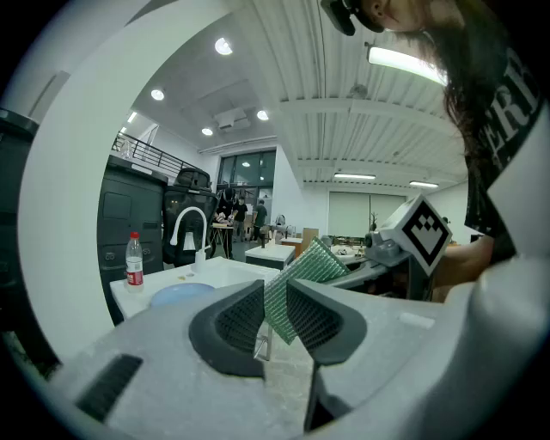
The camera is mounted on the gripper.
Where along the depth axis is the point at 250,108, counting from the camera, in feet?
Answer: 13.2 ft
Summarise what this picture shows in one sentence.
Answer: A fisheye view from a gripper holding a green textured item between its dark ribbed fingers, in a bright indoor workspace with a white faucet, a bottle, a light blue dish and several people.
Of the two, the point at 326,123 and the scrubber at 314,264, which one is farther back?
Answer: The point at 326,123
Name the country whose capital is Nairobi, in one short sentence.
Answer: Nairobi is the capital of Kenya.
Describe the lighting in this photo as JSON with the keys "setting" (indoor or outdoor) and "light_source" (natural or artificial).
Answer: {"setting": "indoor", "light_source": "artificial"}
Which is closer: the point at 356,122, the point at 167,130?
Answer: The point at 356,122
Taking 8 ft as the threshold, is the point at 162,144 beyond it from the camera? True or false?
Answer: True
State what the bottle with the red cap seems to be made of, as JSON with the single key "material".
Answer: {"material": "plastic"}
